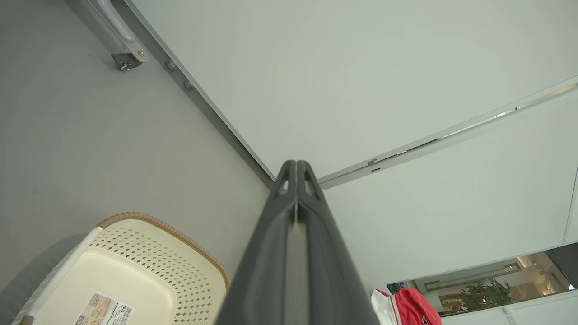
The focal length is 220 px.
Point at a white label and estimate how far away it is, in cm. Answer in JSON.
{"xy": [105, 312], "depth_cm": 37.5}
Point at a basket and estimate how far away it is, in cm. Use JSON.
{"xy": [139, 276], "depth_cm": 44.6}
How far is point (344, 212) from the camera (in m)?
1.06
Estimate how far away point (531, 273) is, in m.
3.40
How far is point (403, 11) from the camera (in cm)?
58.0
